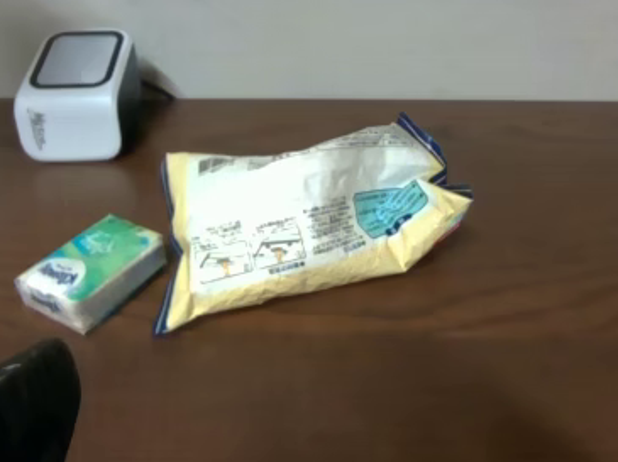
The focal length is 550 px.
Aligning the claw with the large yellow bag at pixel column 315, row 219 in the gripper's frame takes 20mm to the left and 86mm down.
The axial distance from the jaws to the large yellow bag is 221mm.
